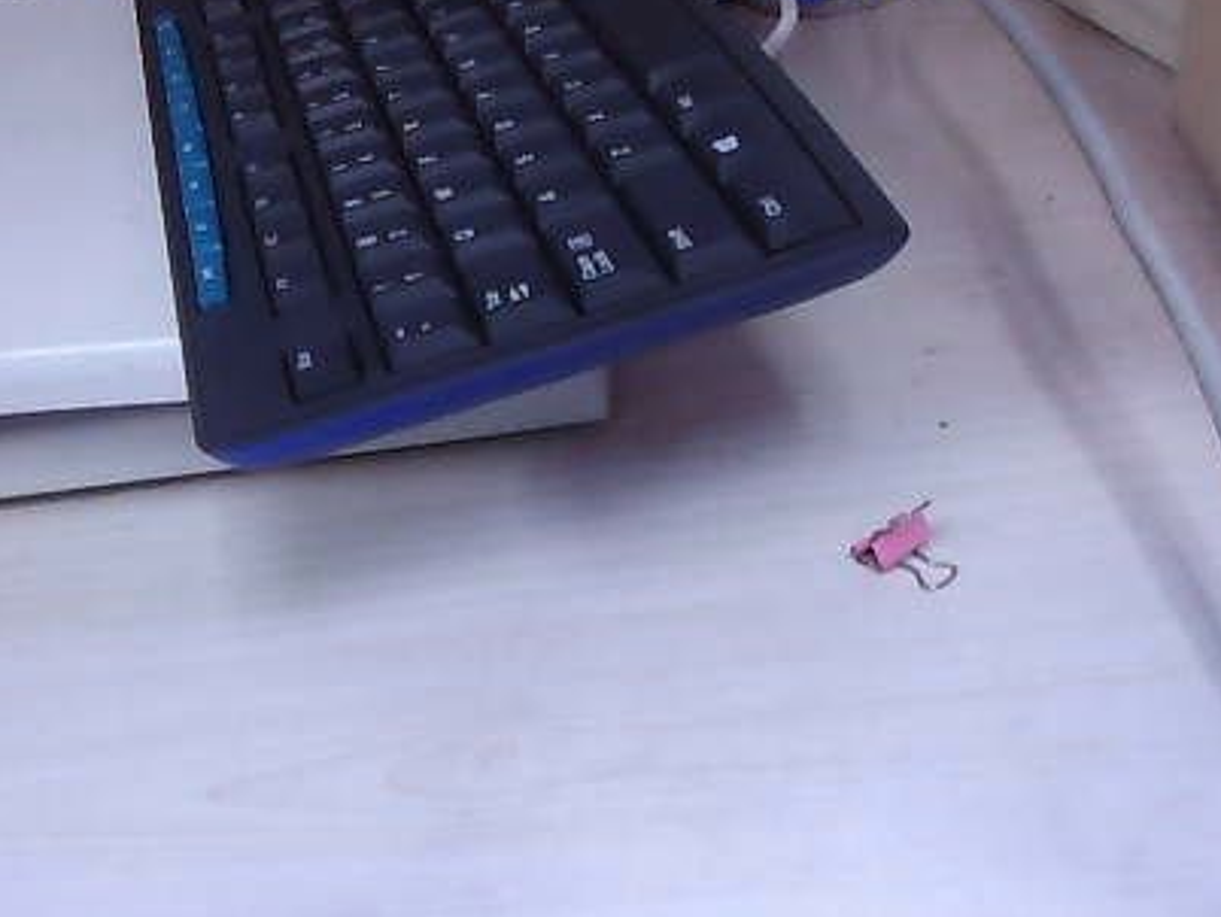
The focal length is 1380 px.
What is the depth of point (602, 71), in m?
0.326
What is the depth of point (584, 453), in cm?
35.2
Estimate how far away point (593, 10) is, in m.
0.349
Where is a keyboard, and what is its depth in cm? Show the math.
Position in the image: (475, 189)
Edges: (163, 192), (810, 105)
Size in pixels = √((810 - 163)² + (192 - 105)²) = 653 px
True size ≈ 15.2 cm
Depth = focal length · true size / size in pixels = 1380 · 15.2 / 653 = 32.1 cm
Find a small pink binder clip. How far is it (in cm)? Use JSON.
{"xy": [900, 545], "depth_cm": 30.3}
